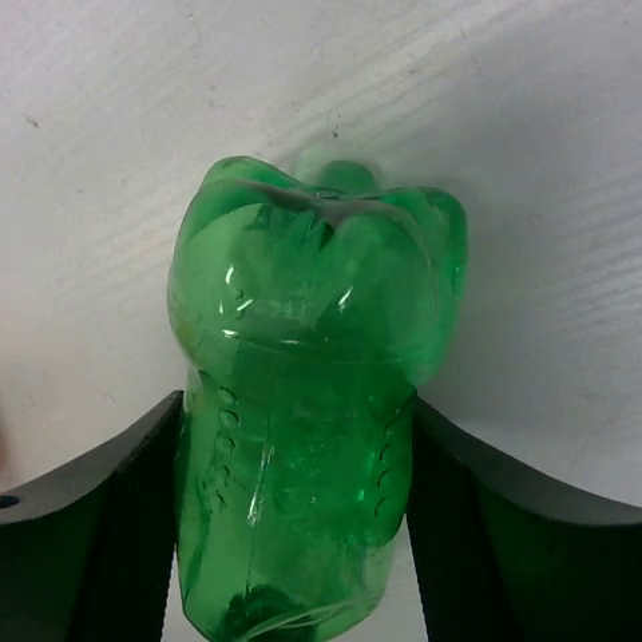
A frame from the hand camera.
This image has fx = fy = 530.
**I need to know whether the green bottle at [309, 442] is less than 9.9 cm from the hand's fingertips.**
Yes

